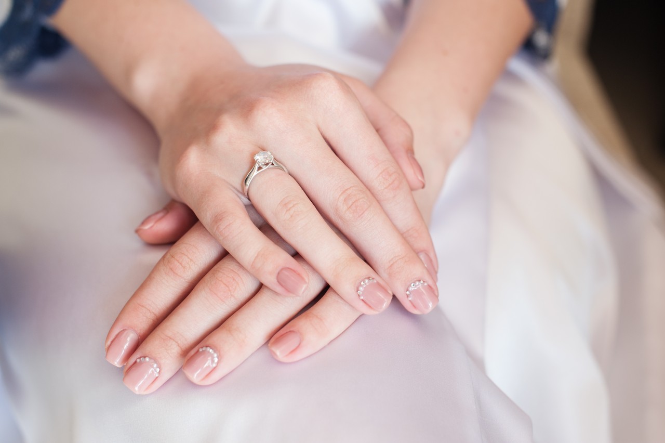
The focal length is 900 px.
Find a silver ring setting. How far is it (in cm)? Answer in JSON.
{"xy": [261, 167], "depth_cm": 38.6}
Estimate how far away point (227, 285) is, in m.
0.379
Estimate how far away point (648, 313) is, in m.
0.543
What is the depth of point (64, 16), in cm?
48.3
